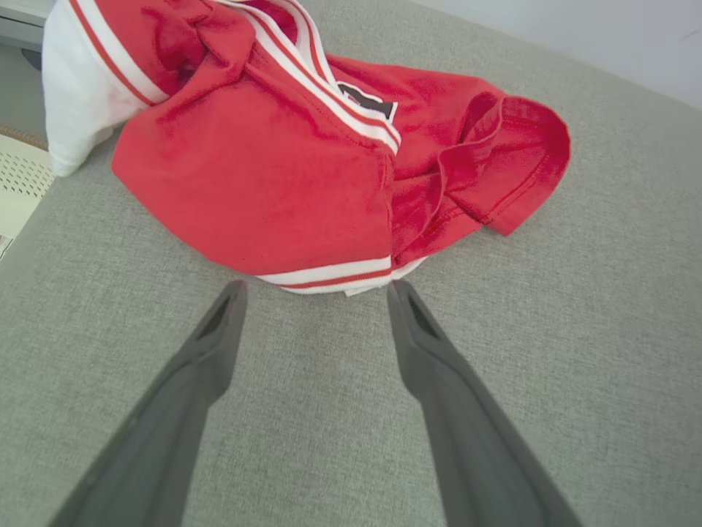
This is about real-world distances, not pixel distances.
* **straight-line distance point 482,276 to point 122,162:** 202 millimeters
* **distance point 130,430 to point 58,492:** 146 millimeters
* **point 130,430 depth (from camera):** 58 millimeters
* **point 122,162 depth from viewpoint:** 170 millimeters
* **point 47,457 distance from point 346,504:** 139 millimeters
